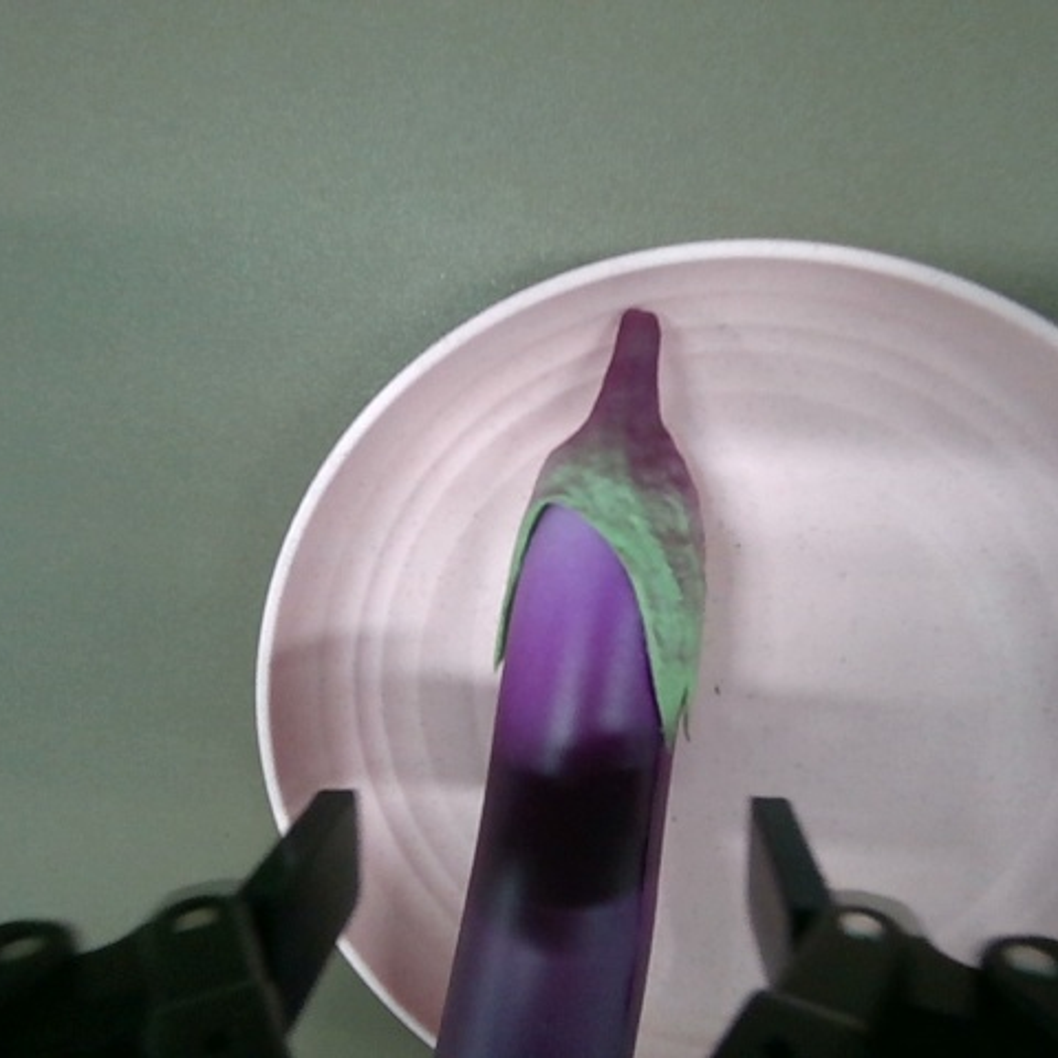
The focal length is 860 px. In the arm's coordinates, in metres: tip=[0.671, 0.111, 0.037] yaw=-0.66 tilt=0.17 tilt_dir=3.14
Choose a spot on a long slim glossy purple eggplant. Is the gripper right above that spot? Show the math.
Long slim glossy purple eggplant: at (578, 770)
Where the gripper would land: (552, 861)
Gap right in the picture ≈ 0.006 m
Gap up in the picture ≈ 0.021 m
Picture right, in the arm's axes = (cos(yaw), sin(yaw)) = (cos(-0.66), sin(-0.66)) = (0.790, -0.613)
Picture up, in the arm's axes = (-sin(yaw), cos(yaw)) = (0.613, 0.790)
Move = gap right × picture right + gap up × picture up = 0.006 × (0.790, -0.613) + 0.021 × (0.613, 0.790) = (0.018, 0.013) m
New position = tip + move = (0.671, 0.111) + (0.018, 0.013) = (0.689, 0.124) m
Distance to move = √(0.018² + 0.013²) = 0.022 m
Lined up (within 0.02 m)? 0.022 ≥ 0.02, so no
